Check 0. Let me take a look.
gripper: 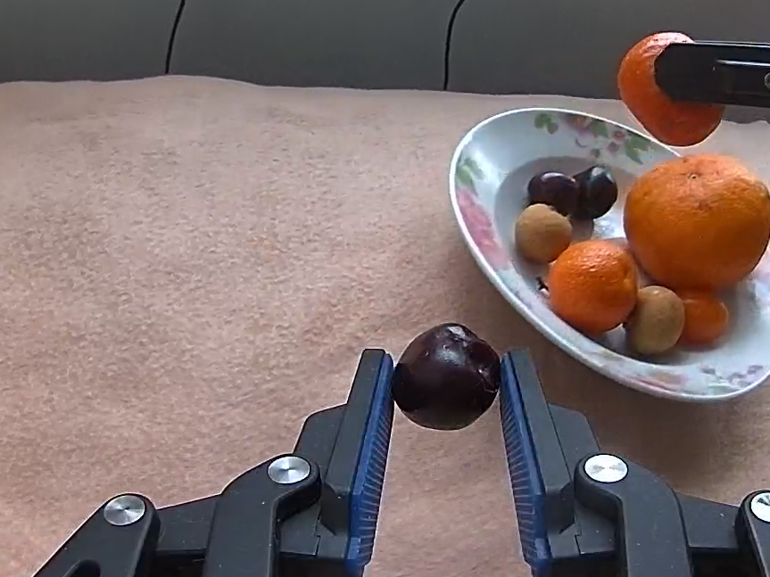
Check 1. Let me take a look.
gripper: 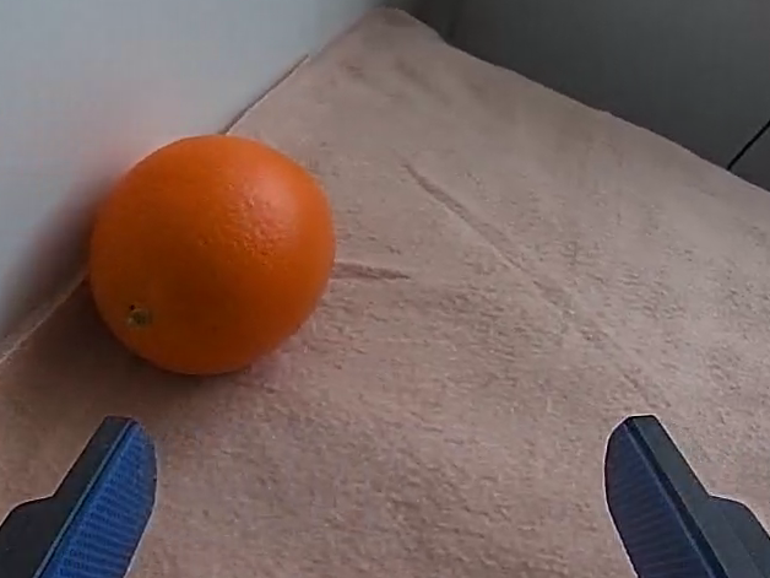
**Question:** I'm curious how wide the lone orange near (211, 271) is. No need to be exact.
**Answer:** 64 mm

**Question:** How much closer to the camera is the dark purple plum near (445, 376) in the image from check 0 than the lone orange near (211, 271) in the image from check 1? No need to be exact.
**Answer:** 76 mm

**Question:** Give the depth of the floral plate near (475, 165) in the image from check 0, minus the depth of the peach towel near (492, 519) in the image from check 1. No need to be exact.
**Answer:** 53 mm

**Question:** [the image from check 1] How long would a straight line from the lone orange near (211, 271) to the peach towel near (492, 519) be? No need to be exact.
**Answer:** 102 mm

